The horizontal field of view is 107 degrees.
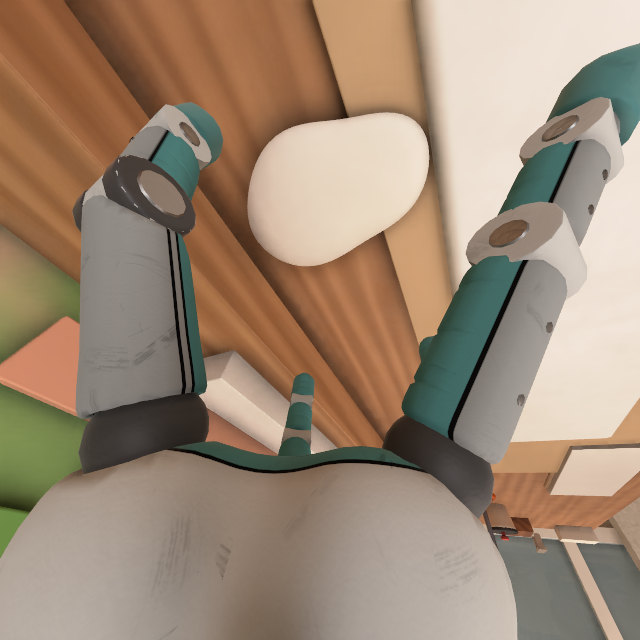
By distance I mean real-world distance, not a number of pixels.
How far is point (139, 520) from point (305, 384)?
6.42 inches

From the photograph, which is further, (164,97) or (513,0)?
(164,97)

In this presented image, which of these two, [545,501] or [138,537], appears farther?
[545,501]

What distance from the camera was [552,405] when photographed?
0.42 meters

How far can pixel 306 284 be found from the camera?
335 mm

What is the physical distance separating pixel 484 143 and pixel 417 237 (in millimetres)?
90

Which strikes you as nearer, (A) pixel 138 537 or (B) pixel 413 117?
(A) pixel 138 537

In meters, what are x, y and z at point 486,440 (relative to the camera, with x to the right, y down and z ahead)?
(0.027, 0.020, 0.039)

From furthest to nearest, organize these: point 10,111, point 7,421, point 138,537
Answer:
point 7,421 > point 10,111 > point 138,537

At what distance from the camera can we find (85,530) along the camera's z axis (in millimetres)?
27

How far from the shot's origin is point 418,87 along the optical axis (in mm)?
181

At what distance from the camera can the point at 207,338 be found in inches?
10.52

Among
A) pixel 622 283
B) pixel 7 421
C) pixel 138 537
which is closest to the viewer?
pixel 138 537

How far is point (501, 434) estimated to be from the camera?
39mm

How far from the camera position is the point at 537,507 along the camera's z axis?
962 millimetres

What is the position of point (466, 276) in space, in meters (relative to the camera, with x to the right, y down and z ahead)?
(0.034, -0.010, 0.054)

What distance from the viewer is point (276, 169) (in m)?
0.21

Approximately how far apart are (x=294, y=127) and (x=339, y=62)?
5.2cm

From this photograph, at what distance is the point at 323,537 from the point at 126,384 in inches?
1.41

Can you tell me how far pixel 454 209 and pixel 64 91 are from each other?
11.75 inches

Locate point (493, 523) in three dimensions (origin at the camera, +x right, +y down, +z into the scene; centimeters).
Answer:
(70.4, 82.6, 95.4)

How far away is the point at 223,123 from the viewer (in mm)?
220

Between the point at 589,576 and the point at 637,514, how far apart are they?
1.693 ft
